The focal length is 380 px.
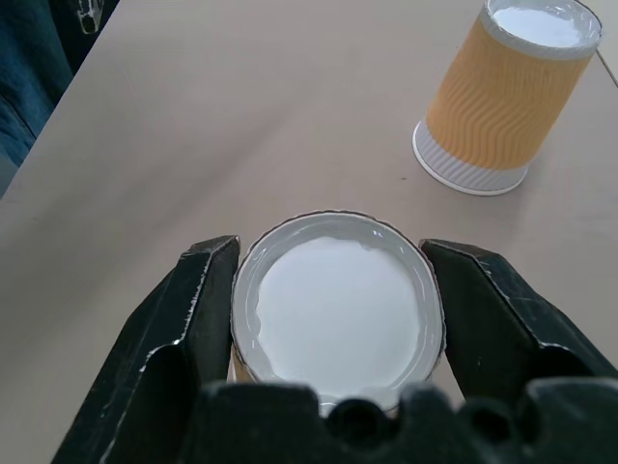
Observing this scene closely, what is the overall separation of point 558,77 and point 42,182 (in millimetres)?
274

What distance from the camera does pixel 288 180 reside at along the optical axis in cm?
22.9

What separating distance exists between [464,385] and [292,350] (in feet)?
0.13

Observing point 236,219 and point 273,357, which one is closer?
point 273,357

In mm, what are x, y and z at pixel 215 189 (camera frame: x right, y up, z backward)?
(-51, 23, -221)

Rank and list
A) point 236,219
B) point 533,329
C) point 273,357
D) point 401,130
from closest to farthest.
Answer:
point 533,329
point 273,357
point 236,219
point 401,130

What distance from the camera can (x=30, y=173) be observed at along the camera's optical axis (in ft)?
0.72

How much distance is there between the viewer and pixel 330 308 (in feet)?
0.30

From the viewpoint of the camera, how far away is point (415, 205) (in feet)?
0.74

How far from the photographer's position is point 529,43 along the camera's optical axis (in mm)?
165

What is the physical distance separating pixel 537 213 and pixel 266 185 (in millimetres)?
162

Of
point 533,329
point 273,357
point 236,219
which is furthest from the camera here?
point 236,219

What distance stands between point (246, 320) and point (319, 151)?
0.18m

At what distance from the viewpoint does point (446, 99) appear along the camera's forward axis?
0.21 meters

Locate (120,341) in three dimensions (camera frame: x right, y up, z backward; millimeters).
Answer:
(-30, -19, -63)

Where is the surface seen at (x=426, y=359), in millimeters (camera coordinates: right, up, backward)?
(26, -28, -81)

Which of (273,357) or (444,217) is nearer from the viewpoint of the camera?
(273,357)

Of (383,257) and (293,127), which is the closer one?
(383,257)

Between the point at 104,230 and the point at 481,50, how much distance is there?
0.21 meters

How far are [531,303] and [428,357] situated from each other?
0.03 metres

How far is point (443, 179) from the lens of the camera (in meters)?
0.23

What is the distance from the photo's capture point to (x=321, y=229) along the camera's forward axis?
100 mm

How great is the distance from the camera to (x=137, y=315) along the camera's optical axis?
0.216 feet
